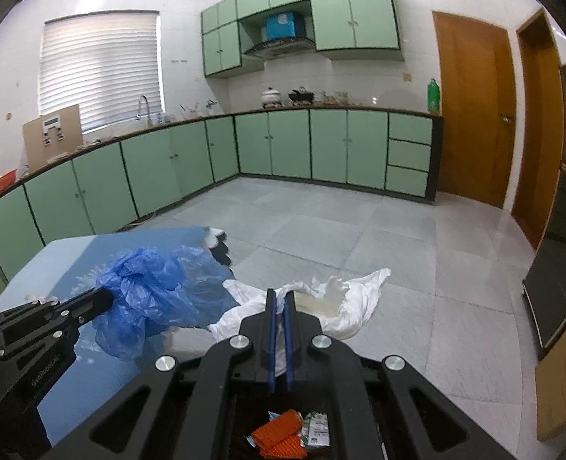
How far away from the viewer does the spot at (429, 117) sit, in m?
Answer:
1.410m.
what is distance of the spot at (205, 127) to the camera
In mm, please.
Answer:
Estimated at 2109mm.
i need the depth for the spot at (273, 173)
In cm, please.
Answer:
Somewhere near 245.6cm.
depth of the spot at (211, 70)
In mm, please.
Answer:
Depth: 2339mm.
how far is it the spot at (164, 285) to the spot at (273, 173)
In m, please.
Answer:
roughly 2.382m
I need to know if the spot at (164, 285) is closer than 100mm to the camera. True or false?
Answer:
False.
